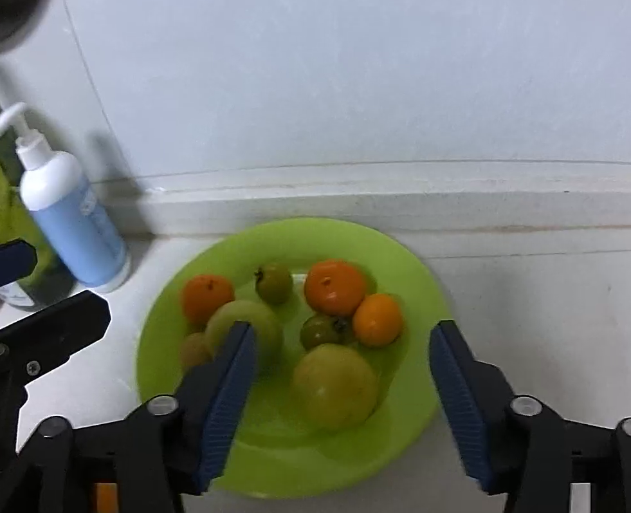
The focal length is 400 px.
range offset the surface at (612, 79) behind the surface at (530, 425) (cm): 14.4
range offset the surface at (527, 315) behind the surface at (157, 402) (cm): 17.9
the surface at (347, 24) observed depth (cm): 22.7
viewer distance to the surface at (343, 298) (cm): 26.0
